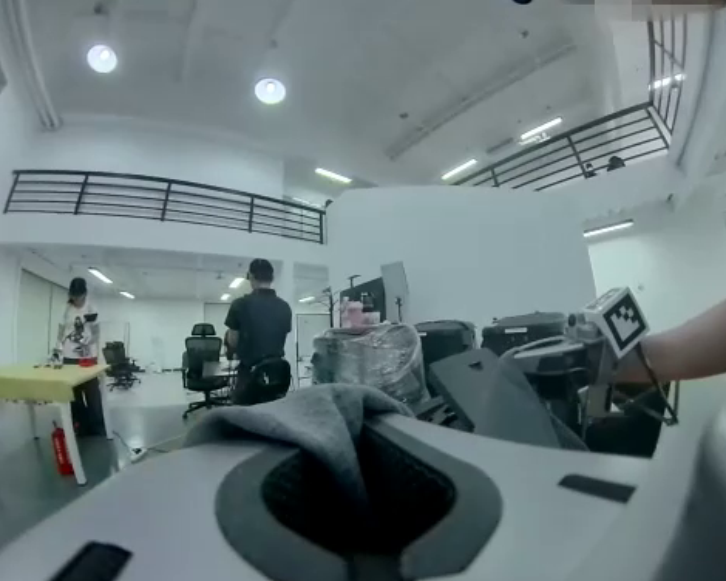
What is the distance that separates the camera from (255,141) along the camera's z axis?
4.201 m

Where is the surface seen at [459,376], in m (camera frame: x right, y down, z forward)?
(0.367, 0.321, 0.824)

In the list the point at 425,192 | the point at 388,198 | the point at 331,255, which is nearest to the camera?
the point at 425,192

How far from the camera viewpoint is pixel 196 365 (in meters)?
2.596

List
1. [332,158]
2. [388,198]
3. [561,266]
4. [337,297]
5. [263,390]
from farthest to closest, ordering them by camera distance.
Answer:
[332,158]
[337,297]
[388,198]
[561,266]
[263,390]

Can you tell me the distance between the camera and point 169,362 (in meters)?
5.437

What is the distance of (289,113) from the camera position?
4432 millimetres

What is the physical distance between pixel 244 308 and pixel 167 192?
137.30 inches

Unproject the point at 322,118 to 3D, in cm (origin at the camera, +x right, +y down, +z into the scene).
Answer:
(-91.8, -413.5, 481.3)

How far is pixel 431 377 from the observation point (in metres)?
0.807

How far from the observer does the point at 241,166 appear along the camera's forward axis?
4025 millimetres

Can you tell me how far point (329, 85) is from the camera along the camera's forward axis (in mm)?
3999

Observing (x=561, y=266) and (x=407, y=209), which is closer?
(x=561, y=266)

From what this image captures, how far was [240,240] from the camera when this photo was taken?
364.7 centimetres

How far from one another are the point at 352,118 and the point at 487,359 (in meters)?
6.035

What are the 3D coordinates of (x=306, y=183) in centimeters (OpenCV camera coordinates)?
(-154.1, -301.5, 607.9)

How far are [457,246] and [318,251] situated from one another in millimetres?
2857

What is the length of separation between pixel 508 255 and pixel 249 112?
213.77 inches

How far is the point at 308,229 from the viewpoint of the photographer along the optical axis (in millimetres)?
4804

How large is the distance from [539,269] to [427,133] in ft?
17.421

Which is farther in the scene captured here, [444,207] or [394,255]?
[394,255]

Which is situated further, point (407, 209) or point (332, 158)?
point (332, 158)

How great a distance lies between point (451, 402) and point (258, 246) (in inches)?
155.48
